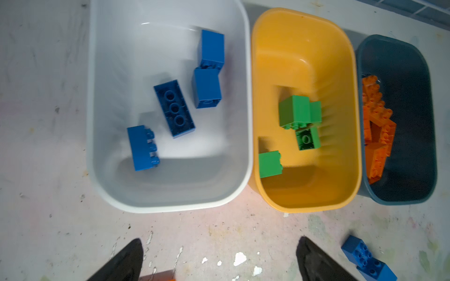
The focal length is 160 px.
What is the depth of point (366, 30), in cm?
33.4
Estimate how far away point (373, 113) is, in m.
0.28
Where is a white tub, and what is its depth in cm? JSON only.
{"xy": [246, 122], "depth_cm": 18.4}
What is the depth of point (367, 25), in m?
0.34
